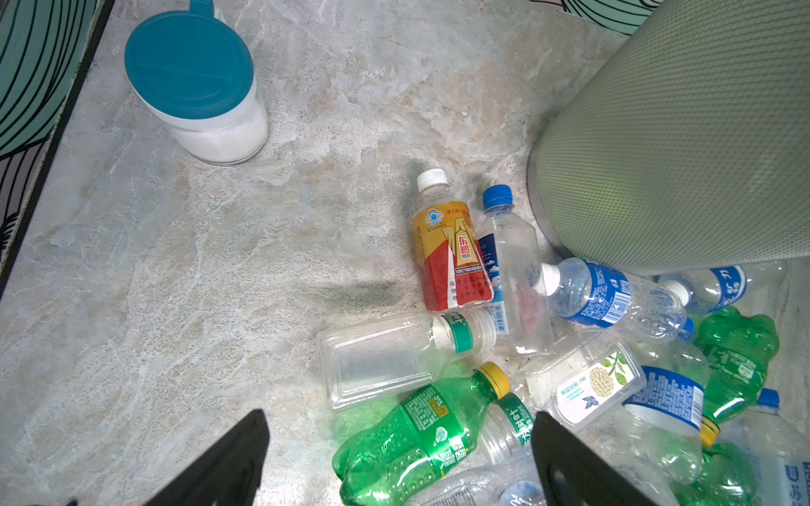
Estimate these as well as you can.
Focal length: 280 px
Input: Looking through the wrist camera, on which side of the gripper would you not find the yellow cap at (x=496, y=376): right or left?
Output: Left
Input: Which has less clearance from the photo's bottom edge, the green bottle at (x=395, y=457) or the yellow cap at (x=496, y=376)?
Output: The green bottle
